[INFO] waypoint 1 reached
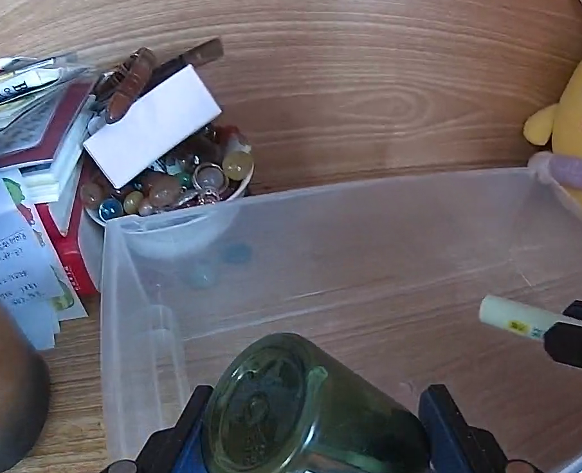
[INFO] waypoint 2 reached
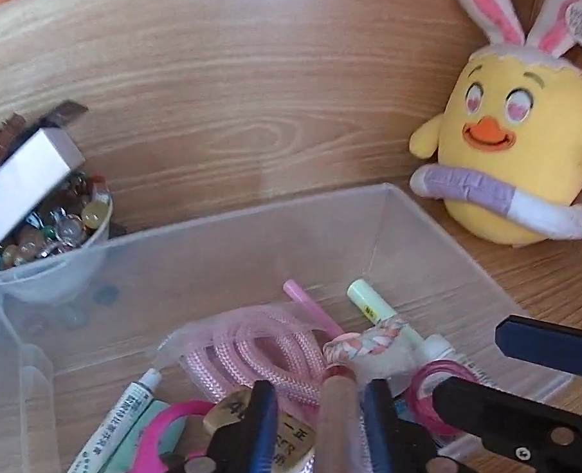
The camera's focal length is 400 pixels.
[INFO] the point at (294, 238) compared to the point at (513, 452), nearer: The point at (513, 452).
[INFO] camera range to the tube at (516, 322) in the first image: 16 cm.
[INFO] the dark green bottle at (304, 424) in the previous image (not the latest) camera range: 7 cm.
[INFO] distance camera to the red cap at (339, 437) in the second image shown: 12 cm.
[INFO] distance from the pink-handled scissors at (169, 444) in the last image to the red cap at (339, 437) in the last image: 7 cm.
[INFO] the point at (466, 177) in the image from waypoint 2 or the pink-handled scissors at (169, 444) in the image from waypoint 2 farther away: The point at (466, 177) in the image from waypoint 2.
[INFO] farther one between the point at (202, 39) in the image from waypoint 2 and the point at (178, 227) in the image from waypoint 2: The point at (202, 39) in the image from waypoint 2.
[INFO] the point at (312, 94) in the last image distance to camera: 33 cm.
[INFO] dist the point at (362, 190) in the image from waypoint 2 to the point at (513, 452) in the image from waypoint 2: 18 cm.
